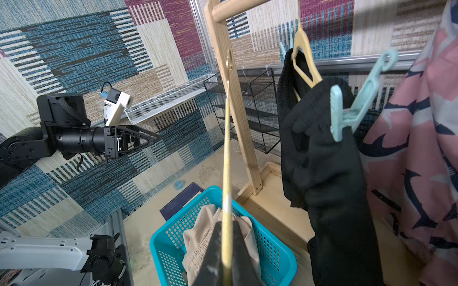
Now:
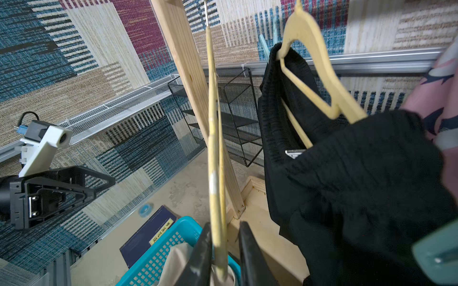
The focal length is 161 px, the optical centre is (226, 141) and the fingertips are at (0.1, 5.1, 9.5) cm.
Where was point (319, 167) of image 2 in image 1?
[302, 113]
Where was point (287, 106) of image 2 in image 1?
[297, 93]
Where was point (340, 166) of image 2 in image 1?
[311, 110]
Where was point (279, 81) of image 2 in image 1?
[292, 76]
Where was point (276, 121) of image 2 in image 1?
[288, 102]
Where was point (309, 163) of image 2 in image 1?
[298, 112]
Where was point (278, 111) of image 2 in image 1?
[290, 96]
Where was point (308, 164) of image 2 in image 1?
[298, 112]
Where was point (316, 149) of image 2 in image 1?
[301, 103]
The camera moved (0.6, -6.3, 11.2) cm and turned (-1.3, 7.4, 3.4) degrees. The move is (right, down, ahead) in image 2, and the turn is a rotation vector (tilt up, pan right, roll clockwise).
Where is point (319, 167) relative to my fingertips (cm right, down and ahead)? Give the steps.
Match in image 1: (302, 113)
Lens distortion: small, but non-square pixels can throw off triangulation
Estimated depth ~ 10.5 cm
Right of the camera ~ 6.0 cm
Down from the camera ~ 1.5 cm
Offset = (right, down, depth) - fingertips = (6.0, 1.5, 10.5) - (0.1, 5.1, 9.5) = (5.9, -3.6, 1.0) cm
If I closed now, would that point be between the fingertips? no
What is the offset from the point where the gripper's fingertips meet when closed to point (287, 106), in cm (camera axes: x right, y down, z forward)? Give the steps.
Match in image 1: (297, 93)
Lens distortion: small, but non-square pixels can throw off triangulation
Estimated depth ~ 26.2 cm
Right of the camera ~ 9.9 cm
Down from the camera ~ -5.4 cm
Offset = (right, down, depth) - fingertips = (9.9, -5.4, 26.2) - (0.1, 5.1, 9.5) = (9.8, -10.5, 16.7) cm
If I closed now, would that point be between the fingertips? no
